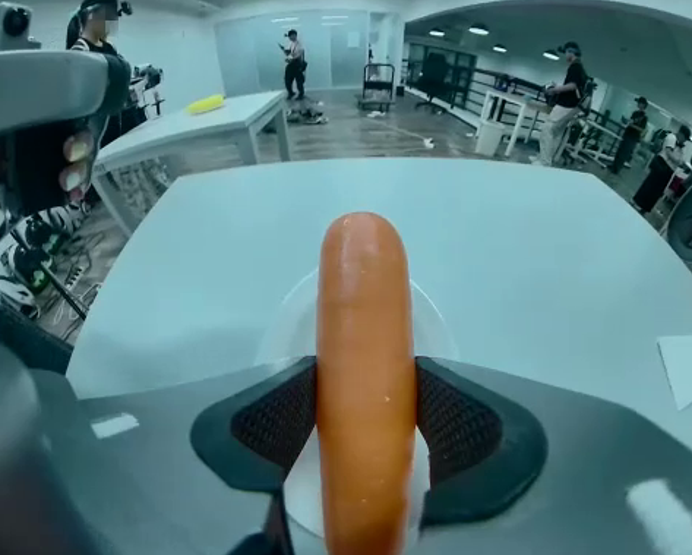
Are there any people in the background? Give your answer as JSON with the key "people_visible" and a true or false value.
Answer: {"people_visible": true}
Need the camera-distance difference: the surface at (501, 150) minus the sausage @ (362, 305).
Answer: 1.91 metres
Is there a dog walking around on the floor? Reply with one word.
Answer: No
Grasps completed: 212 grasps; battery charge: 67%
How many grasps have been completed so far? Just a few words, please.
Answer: 212 grasps
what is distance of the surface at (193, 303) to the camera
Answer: 0.19 metres
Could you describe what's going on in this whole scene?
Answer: A gripper with dark, textured pads is holding an orange-brown sausage above a pale table. Behind it is a large room with other tables, a cart and several people standing around. The view is wide and curved, with a bluish-green tint.
